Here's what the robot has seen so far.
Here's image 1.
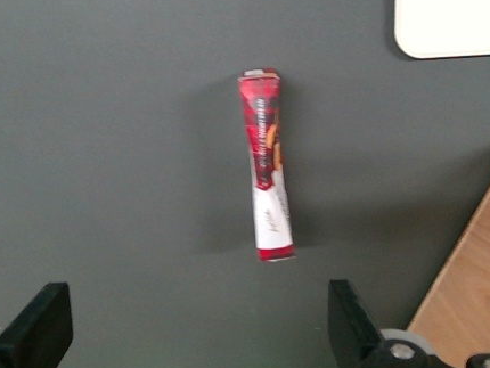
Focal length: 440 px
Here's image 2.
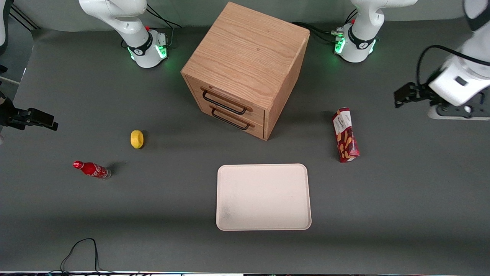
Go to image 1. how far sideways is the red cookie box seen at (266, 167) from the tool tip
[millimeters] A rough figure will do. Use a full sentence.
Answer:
The off-center distance of the red cookie box seen at (266, 167) from the gripper centerline is 54 millimeters right.
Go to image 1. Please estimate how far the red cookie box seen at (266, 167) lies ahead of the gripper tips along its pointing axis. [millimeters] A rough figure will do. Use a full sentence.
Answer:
Counting only the direction the gripper points, the red cookie box seen at (266, 167) is ahead of the jaw tips by 309 millimeters.
